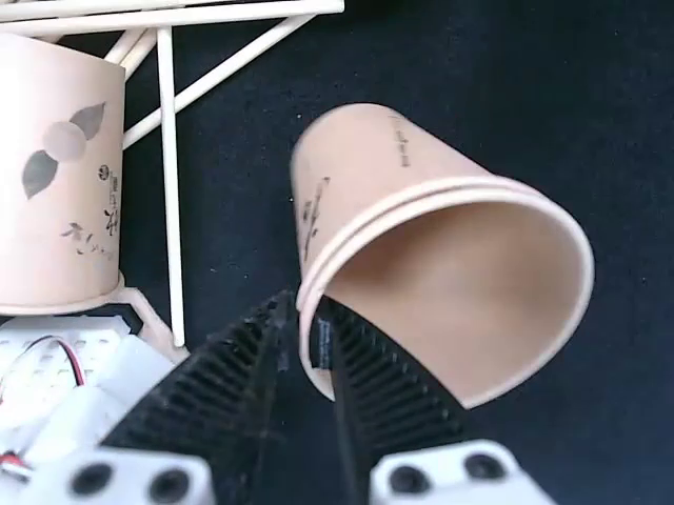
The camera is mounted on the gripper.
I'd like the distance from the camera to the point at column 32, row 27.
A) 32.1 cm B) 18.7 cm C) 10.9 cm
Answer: B
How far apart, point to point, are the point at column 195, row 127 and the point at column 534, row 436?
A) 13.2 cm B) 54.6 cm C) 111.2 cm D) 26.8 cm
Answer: D
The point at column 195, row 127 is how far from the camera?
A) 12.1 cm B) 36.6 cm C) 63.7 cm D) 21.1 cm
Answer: D
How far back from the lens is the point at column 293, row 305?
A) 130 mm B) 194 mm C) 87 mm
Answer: A
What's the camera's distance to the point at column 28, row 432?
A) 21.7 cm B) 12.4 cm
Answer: A
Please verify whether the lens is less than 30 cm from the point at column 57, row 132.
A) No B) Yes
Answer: B
